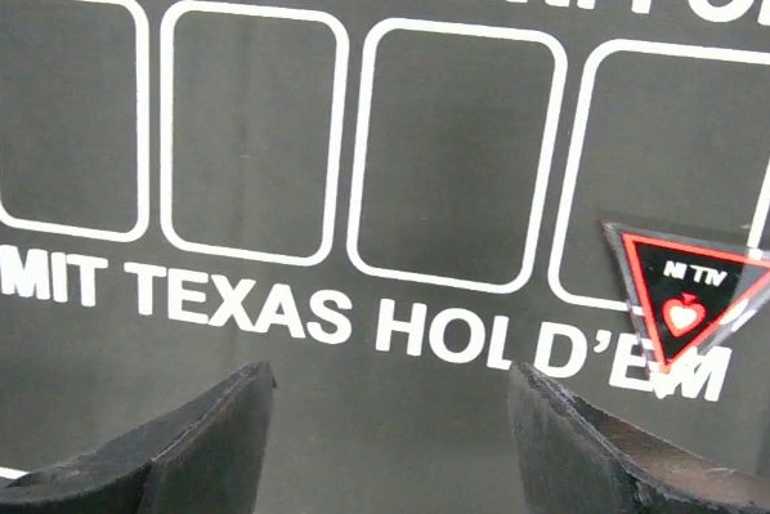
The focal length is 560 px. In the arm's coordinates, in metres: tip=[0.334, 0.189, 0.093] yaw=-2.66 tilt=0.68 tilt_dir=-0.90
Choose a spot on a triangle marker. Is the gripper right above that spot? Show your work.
Triangle marker: at (693, 293)
Spot straight below the gripper: (418, 341)
Error right in the image: about 0.103 m
Error up in the image: about 0.023 m
Image right, in the arm's axes = (cos(yaw), sin(yaw)) = (cos(-2.66), sin(-2.66)) = (-0.886, -0.463)
Image up, in the arm's axes = (-sin(yaw), cos(yaw)) = (0.463, -0.886)
Move = error right * image right + error up * image up = 0.103 * (-0.886, -0.463) + 0.023 * (0.463, -0.886) = (-0.081, -0.068) m
Target = tip + move = (0.334, 0.189) + (-0.081, -0.068) = (0.253, 0.121) m
Distance to move = sqrt((-0.081)^2 + (-0.068)^2) = 0.106 m
Lined up (within 0.02 m)? 0.106 >= 0.02, so no
